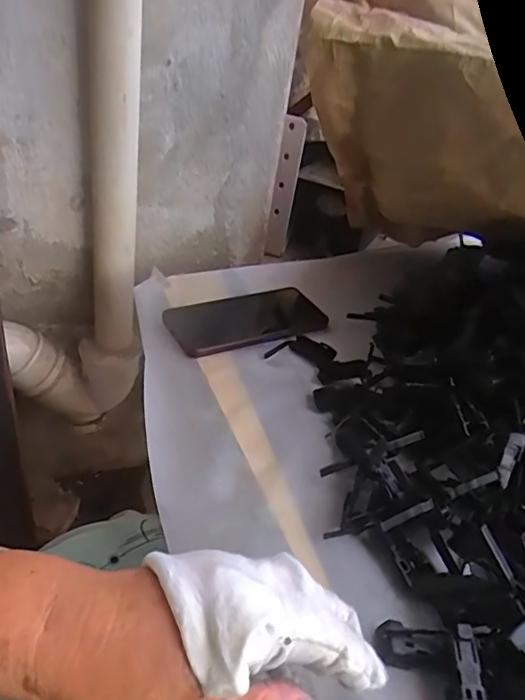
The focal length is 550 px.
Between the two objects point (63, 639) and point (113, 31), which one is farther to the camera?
point (113, 31)

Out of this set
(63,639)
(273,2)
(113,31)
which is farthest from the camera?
(273,2)

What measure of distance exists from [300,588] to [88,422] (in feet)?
1.974

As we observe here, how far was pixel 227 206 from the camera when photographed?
70.3cm

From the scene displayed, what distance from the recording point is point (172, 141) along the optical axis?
24.85 inches

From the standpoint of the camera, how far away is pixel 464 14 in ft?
2.296

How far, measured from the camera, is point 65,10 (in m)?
0.509

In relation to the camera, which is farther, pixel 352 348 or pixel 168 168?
pixel 168 168

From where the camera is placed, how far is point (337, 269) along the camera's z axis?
70.8cm

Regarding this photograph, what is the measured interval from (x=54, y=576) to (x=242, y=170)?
554 millimetres

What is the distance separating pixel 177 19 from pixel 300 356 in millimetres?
371

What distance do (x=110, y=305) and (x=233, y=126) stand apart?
270 millimetres

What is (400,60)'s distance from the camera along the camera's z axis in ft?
1.301

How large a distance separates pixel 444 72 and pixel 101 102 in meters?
0.342

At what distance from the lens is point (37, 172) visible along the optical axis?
608mm

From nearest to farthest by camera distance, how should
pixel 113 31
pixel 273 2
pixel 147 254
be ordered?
pixel 113 31, pixel 273 2, pixel 147 254

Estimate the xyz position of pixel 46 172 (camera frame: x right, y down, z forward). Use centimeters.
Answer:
(-24.2, -19.9, 61.4)

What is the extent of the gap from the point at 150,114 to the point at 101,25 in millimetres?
101

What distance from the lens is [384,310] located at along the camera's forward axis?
0.619m

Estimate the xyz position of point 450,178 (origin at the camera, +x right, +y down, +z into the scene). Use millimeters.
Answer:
(160, -146, 467)

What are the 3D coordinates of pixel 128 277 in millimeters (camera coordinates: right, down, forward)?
(-168, -91, 688)

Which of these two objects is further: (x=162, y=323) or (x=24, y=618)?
(x=162, y=323)

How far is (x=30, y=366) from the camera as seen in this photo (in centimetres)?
68.9
